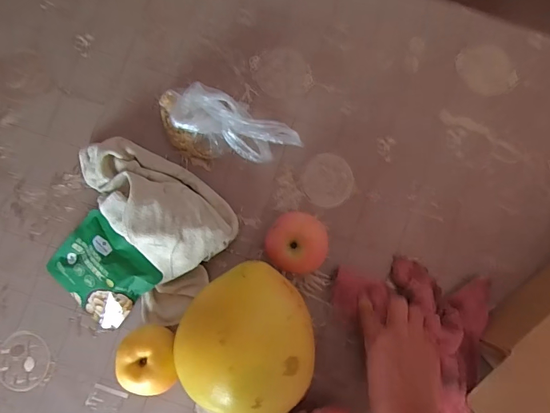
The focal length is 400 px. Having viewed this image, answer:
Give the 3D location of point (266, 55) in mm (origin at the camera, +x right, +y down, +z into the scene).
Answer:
(-11, -201, 535)

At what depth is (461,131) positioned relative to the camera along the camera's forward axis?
1.758ft

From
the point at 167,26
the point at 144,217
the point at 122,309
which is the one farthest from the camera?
the point at 167,26

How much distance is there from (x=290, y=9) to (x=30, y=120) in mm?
365

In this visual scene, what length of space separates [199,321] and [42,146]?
305mm

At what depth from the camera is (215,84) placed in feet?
1.73

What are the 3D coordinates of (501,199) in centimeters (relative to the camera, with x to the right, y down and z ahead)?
(29.7, -0.9, 52.8)

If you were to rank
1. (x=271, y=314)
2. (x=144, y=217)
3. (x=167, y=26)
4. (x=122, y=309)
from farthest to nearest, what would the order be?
(x=167, y=26)
(x=122, y=309)
(x=144, y=217)
(x=271, y=314)

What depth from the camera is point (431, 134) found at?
533 mm

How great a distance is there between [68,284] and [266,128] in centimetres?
30.6

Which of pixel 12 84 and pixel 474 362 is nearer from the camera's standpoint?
pixel 474 362

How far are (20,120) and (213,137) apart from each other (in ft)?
0.81

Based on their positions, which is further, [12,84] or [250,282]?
[12,84]

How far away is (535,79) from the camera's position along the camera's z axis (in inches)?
21.65

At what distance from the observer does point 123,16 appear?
1.752 feet

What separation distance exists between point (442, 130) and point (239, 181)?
10.92 inches

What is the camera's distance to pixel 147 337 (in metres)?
0.43

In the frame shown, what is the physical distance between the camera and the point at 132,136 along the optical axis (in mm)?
512

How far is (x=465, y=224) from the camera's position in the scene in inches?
20.58

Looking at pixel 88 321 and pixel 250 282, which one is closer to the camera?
pixel 250 282

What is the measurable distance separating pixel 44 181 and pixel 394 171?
0.44 meters

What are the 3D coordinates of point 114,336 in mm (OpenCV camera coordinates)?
(-196, 158, 492)

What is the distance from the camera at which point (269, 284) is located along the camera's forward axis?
0.40 meters
